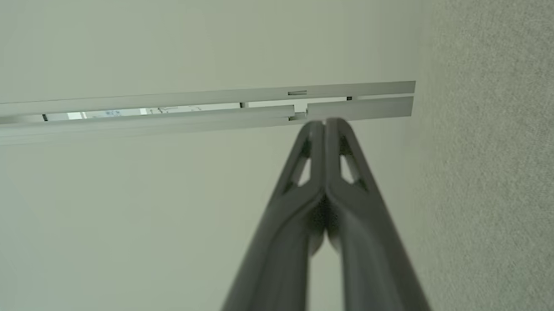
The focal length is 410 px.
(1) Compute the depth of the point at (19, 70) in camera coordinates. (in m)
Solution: I'd estimate 0.750 meters.
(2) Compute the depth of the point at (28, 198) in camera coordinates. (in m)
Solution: I'd estimate 0.886 meters.
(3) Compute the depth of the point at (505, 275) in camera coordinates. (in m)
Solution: I'd estimate 0.238 meters.
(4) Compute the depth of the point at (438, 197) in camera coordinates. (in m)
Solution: I'd estimate 0.343 meters.
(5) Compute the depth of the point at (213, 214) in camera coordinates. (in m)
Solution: I'd estimate 0.917 meters.
